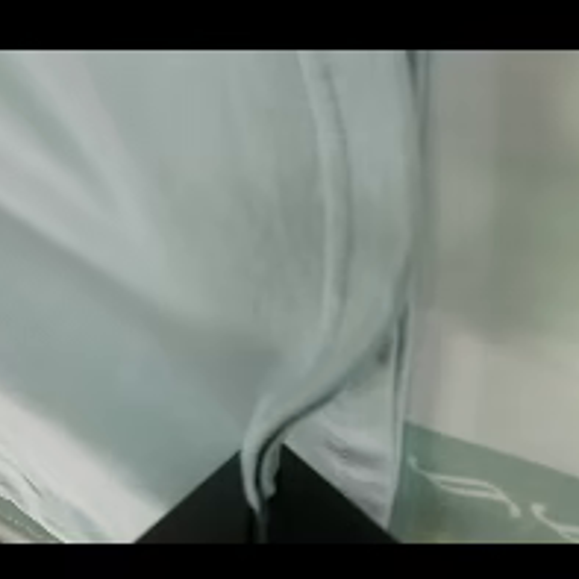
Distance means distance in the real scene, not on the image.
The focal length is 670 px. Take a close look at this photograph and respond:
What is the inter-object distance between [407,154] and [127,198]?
95 mm

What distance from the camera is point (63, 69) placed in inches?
7.39

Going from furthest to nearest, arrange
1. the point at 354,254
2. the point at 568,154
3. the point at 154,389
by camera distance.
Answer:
the point at 154,389 → the point at 354,254 → the point at 568,154

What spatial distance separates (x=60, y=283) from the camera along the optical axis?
0.845 ft

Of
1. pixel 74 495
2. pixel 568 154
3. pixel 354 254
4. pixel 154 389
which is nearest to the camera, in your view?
pixel 568 154

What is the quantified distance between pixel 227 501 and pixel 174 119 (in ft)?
0.320

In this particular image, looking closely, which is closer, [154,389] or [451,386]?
[451,386]

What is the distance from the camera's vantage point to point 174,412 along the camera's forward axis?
0.269 metres

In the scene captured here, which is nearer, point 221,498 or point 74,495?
point 221,498

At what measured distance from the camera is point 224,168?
178 millimetres

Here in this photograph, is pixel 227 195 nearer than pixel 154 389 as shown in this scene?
Yes

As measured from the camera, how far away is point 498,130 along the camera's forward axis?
0.135 metres

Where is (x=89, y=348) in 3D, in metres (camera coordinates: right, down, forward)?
(-0.083, 0.024, 0.277)

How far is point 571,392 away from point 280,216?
0.083m

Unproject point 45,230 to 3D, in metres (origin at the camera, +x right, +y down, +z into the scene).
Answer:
(-0.088, -0.021, 0.241)

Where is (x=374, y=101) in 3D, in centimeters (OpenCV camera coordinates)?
(1.8, -3.9, 14.5)

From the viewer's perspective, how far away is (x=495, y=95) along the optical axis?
0.132 m

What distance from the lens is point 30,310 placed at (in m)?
0.283

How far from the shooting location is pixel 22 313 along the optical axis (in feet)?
0.948

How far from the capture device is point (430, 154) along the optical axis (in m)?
0.145

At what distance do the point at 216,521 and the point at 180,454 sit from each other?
157 mm

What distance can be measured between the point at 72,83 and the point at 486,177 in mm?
117
